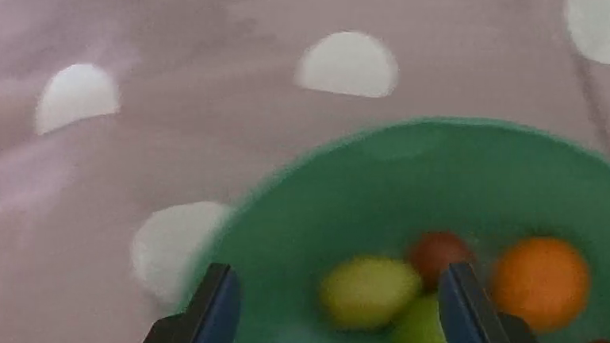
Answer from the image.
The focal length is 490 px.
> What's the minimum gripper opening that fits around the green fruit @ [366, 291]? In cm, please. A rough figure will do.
Approximately 4 cm.
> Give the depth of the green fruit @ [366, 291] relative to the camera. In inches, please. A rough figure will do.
It's 8 in away.
